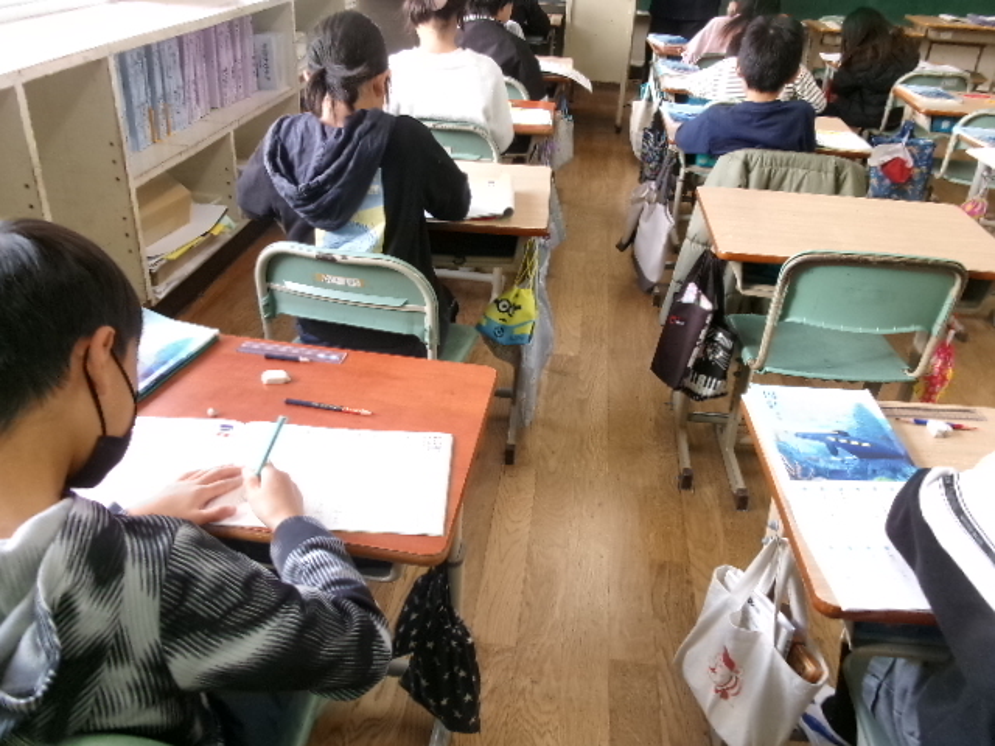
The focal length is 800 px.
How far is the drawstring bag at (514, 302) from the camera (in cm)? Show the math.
Edges: (536, 241), (485, 338)
Physical size ≈ 22.7 cm
Size in pixels = √((536 - 485)² + (338 - 241)²) = 110 px
Distance = focal length · physical size / size in pixels = 800 · 22.7 / 110 = 165.1 cm
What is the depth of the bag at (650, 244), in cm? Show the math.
Edges: (660, 202), (644, 286)
Physical size ≈ 26.6 cm
Size in pixels = √((660 - 644)² + (286 - 202)²) = 86 px
Distance = focal length · physical size / size in pixels = 800 · 26.6 / 86 = 247.4 cm
